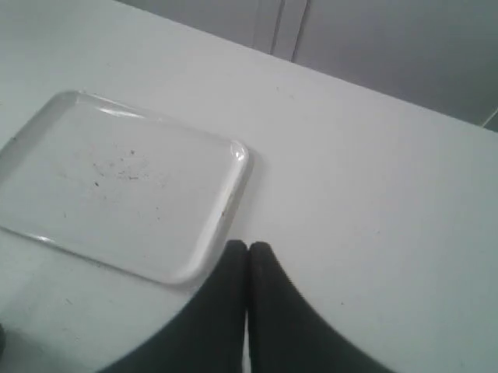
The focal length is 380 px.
[INFO] lens-to-white tray at 117,187 distance (centimeters): 41.6
[INFO] the white tray at 117,187 lateral side vs the fingertips: left
